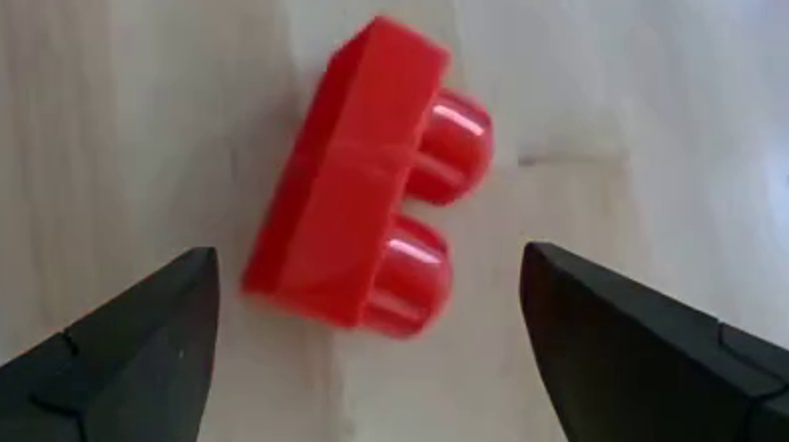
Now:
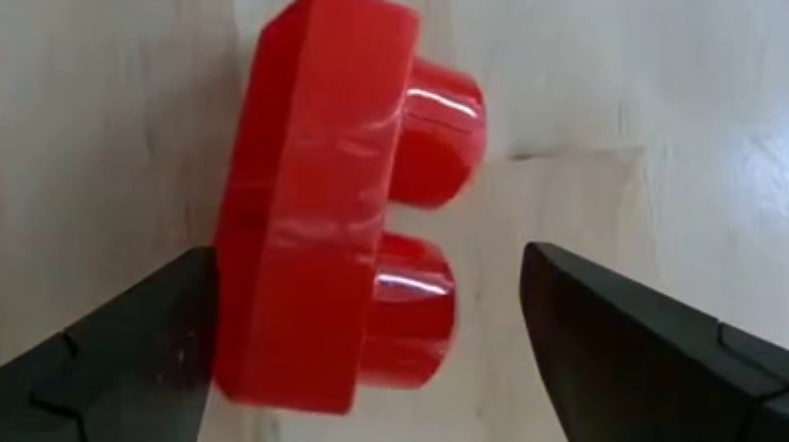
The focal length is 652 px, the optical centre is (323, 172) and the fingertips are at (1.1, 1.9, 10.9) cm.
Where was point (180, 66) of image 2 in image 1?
[254, 93]
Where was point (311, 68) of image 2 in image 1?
[361, 88]
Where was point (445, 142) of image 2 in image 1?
[458, 152]
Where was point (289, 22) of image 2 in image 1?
[348, 54]
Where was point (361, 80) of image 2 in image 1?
[394, 103]
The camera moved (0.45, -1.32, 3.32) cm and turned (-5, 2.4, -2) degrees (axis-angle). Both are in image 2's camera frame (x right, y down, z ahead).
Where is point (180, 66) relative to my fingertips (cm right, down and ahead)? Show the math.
In image 1: (254, 93)
Lens distortion: small
With the camera's turn undone = (254, 93) rotated by (5, -2.4, 2) degrees = (229, 31)
Shift in x = 229 - 180 = 49 px
Pixels from centre = 229 - 323 = -94 px
Depth = (focal length * move right - pixels from centre * move ahead) / shift = (652 * 0.45 - (-94) * 3.32) / 49 = (293.4 - (-312.08)) / 49 = 605.48 / 49 = 12.4 cm
Right of the camera = (x - centre x) * depth / focal length = (180 - 323) * 12.4 / 652 = -2.7 cm
Down from the camera = (y - centre y) * depth / focal length = (66 - 172) * 12.4 / 652 = -2.0 cm
From the fingertips = (right, down, depth) - fingertips = (-2.7, -2.0, 12.4) - (1.1, 1.9, 10.9) = (-3.8, -3.9, 1.5) cm
Between the fingers? no
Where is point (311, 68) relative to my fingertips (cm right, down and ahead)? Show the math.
In image 1: (361, 88)
Lens distortion: small
With the camera's turn undone = (361, 88) rotated by (5, -2.4, 2) degrees = (338, 30)
Shift in y = 30 - 68 = -38 px
Pixels from centre = 30 - 172 = -142 px
Depth = (focal length * move down - pixels from centre * move ahead) / shift = (652 * (-1.32) - (-142) * 3.32) / (-38) = (-860.64 - (-471.44)) / (-38) = -389.2 / (-38) = 10.2 cm
Right of the camera = (x - centre x) * depth / focal length = (311 - 323) * 10.2 / 652 = -0.2 cm
Down from the camera = (y - centre y) * depth / focal length = (68 - 172) * 10.2 / 652 = -1.6 cm
From the fingertips = (right, down, depth) - fingertips = (-0.2, -1.6, 10.2) - (1.1, 1.9, 10.9) = (-1.3, -3.5, -0.7) cm
Between the fingers? no
